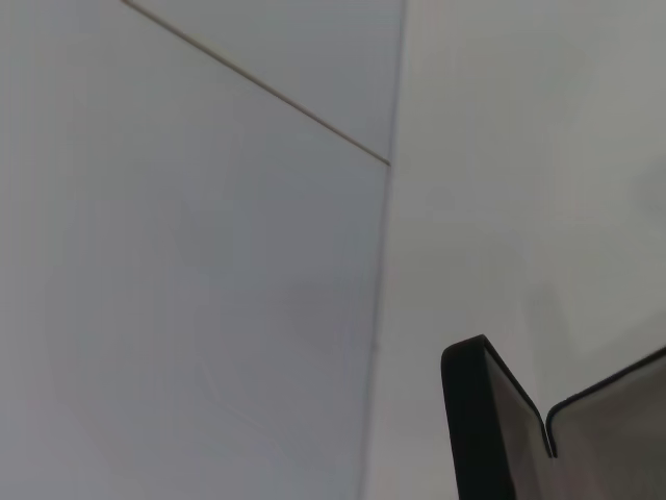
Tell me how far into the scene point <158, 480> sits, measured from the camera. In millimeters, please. 309
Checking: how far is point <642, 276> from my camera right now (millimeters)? 314
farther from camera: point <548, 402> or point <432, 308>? point <432, 308>
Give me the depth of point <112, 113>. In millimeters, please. 329
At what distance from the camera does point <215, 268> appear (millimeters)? 357
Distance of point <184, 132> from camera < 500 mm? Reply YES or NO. YES.
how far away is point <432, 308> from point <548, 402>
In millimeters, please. 102
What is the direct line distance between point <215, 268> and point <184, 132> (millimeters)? 78
